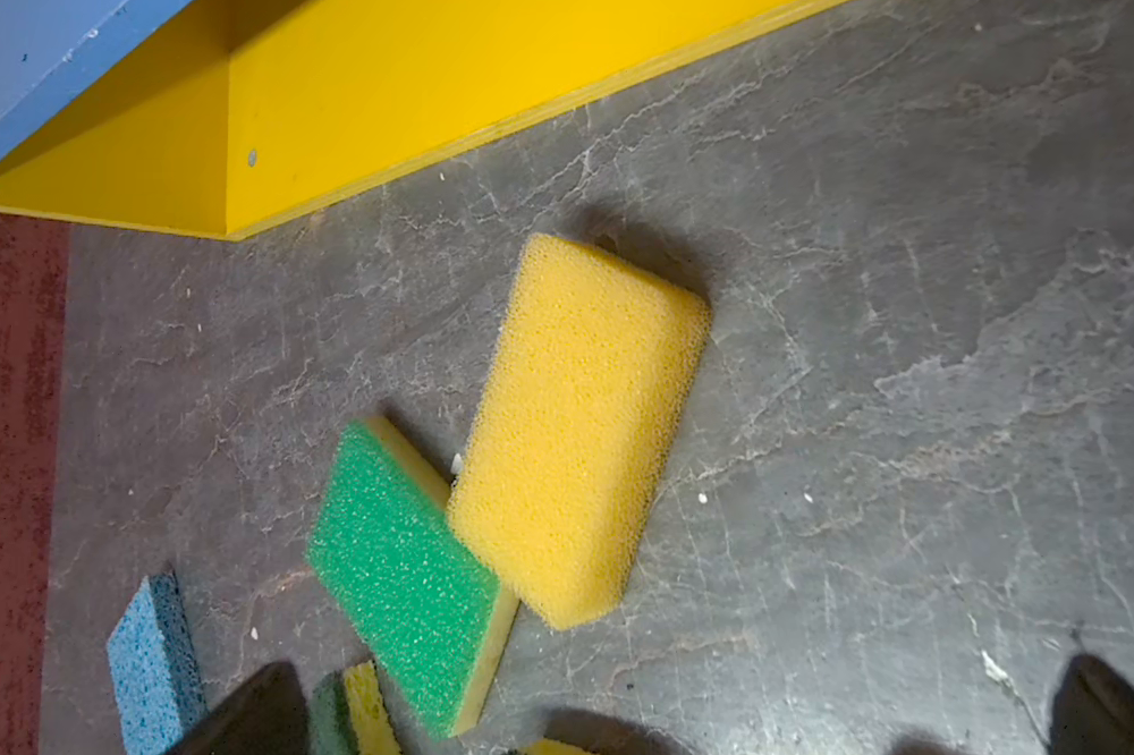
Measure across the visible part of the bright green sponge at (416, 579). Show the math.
Actual size ≈ 11.6 cm
Endpoints: (335, 462), (490, 684)
Size in pixels = √((490 − 335)² + (684 − 462)²) = 271 px
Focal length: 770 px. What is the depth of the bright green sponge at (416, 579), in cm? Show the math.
Depth = focal length × actual size ÷ size in pixels = 770 × 11.6 ÷ 271 = 33.0 cm
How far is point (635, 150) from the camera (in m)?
0.283
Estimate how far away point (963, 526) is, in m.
0.205
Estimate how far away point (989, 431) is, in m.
0.203
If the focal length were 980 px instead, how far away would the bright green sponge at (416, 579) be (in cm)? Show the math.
Depth = focal length × actual size ÷ size in pixels = 980 × 11.6 ÷ 271 = 41.9 cm
